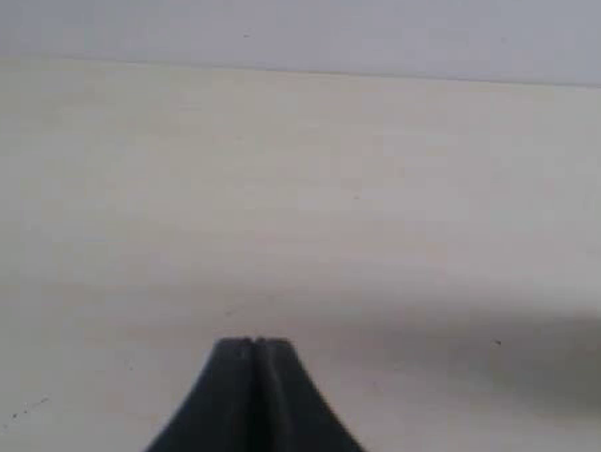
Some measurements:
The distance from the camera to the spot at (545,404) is 14 inches.
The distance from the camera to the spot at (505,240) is 18 inches.
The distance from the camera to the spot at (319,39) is 26 inches.
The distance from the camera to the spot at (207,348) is 14 inches.
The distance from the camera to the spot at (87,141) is 21 inches.
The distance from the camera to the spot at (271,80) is 26 inches.
